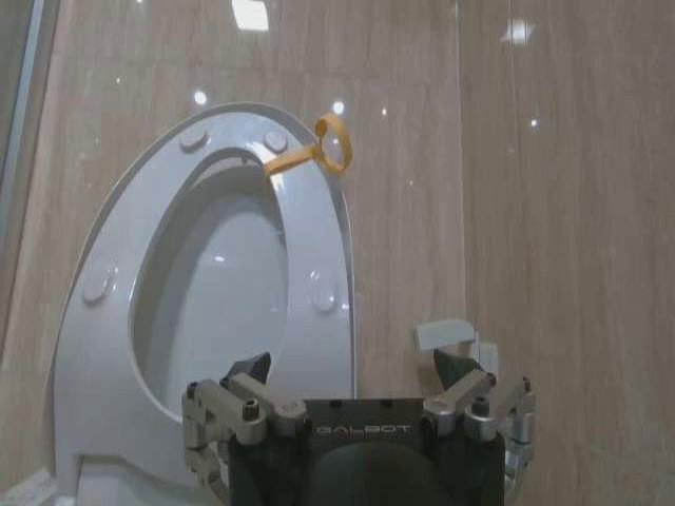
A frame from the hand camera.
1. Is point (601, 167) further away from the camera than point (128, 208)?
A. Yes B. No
B
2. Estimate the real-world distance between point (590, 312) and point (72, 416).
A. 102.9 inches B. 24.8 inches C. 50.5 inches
B
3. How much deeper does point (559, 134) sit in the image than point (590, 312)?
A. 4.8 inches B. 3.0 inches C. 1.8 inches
B
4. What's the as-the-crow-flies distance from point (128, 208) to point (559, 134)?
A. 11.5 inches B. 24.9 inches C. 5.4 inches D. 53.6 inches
B
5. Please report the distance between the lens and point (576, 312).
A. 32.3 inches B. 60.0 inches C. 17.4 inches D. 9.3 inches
C
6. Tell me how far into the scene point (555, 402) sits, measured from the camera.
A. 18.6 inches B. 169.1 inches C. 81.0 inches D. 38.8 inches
A
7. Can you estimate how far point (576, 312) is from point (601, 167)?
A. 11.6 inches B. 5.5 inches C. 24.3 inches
B
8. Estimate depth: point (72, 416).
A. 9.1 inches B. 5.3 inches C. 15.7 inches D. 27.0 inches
C
